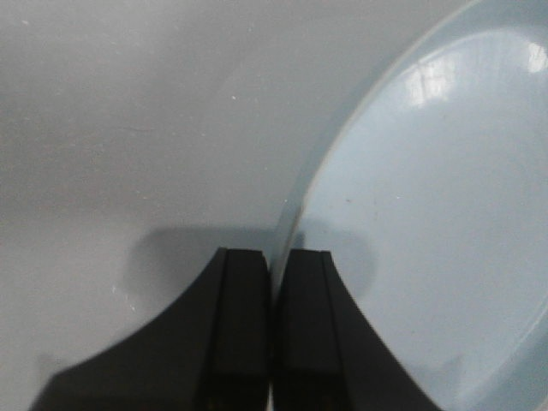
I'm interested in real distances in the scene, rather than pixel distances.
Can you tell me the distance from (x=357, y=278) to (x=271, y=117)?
0.219ft

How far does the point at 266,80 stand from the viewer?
15.4cm

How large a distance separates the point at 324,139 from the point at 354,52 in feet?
0.117

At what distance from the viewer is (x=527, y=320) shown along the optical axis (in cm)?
19.2

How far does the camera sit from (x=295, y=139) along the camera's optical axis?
0.163 metres

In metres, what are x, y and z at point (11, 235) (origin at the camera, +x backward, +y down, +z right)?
(-0.139, 0.016, -0.086)

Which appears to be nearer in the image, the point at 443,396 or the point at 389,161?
the point at 389,161

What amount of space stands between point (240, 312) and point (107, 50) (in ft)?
0.318

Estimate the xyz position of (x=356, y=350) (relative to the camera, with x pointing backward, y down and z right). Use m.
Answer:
(-0.078, 0.030, 0.015)

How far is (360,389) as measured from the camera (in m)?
0.069

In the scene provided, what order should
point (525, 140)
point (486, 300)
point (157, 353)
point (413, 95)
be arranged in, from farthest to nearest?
point (486, 300) > point (525, 140) > point (413, 95) > point (157, 353)

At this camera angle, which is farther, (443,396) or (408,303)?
(443,396)

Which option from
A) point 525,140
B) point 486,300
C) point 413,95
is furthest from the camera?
point 486,300

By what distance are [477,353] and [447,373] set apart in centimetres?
1.7

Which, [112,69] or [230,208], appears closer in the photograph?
[112,69]

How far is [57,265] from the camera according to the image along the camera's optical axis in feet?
0.480

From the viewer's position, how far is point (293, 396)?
74mm

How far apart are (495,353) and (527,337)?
0.66 inches

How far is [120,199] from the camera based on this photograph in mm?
148

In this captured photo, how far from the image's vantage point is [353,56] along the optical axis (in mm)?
164

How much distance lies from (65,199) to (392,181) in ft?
0.360

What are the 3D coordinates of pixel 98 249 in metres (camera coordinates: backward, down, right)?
(-0.150, 0.022, -0.063)

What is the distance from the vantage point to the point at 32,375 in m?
0.153
